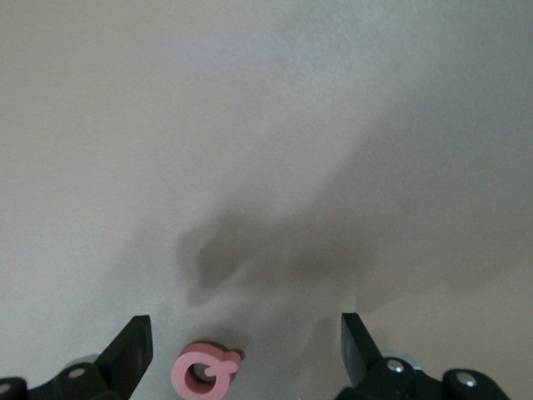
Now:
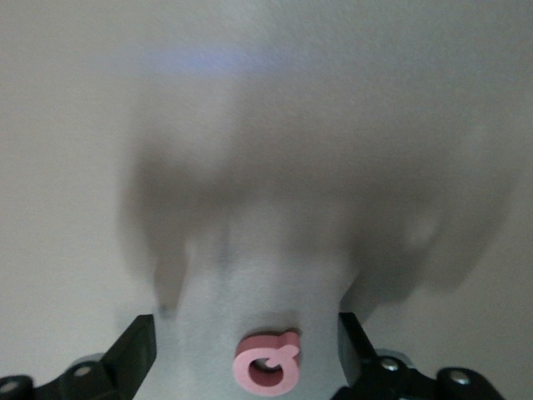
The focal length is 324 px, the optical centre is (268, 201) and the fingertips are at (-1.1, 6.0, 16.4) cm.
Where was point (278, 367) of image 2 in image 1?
[213, 378]
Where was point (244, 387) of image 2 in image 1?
[174, 385]
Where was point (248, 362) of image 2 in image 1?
[191, 363]
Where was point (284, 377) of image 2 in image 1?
[213, 389]
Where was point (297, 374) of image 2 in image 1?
[226, 390]
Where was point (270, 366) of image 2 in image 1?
[206, 374]
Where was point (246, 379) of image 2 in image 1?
[181, 378]
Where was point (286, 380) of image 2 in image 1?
[214, 392]
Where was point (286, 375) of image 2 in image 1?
[215, 388]
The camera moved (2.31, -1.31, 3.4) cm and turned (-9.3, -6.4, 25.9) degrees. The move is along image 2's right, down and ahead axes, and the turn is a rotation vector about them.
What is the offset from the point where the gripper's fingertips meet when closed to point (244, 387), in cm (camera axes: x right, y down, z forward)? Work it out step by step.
Match in image 1: (174, 385)
Lens distortion: small
Without the rotation = (174, 385) rotated by (9.3, 6.4, -25.9) degrees = (287, 333)
Shift in y = 333 - 387 = -54 px
Pixels from centre = 333 - 201 = 132 px
Depth = (focal length * move down - pixels from centre * move ahead) / shift = (324 * (-1.31) - 132 * 3.4) / (-54) = (-424.44 - 448.8) / (-54) = -873.24 / (-54) = 16.2 cm
Right of the camera = (x - centre x) * depth / focal length = (244 - 268) * 16.2 / 324 = -1.2 cm
Down from the camera = (y - centre y) * depth / focal length = (387 - 201) * 16.2 / 324 = 9.3 cm
From the fingertips = (right, down, depth) - fingertips = (-1.2, 9.3, 16.2) - (-1.1, 6.0, 16.4) = (-0.1, 3.3, -0.2) cm
Between the fingers? no
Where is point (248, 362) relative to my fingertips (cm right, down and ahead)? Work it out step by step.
Match in image 1: (191, 363)
Lens distortion: small
Without the rotation = (191, 363) rotated by (9.3, 6.4, -25.9) degrees = (292, 310)
Shift in y = 310 - 362 = -52 px
Pixels from centre = 310 - 201 = 109 px
Depth = (focal length * move down - pixels from centre * move ahead) / shift = (324 * (-1.31) - 109 * 3.4) / (-52) = (-424.44 - 370.6) / (-52) = -795.04 / (-52) = 15.3 cm
Right of the camera = (x - centre x) * depth / focal length = (248 - 268) * 15.3 / 324 = -0.9 cm
Down from the camera = (y - centre y) * depth / focal length = (362 - 201) * 15.3 / 324 = 7.6 cm
From the fingertips = (right, down, depth) - fingertips = (-0.9, 7.6, 15.3) - (-1.1, 6.0, 16.4) = (0.2, 1.6, -1.1) cm
Between the fingers? maybe
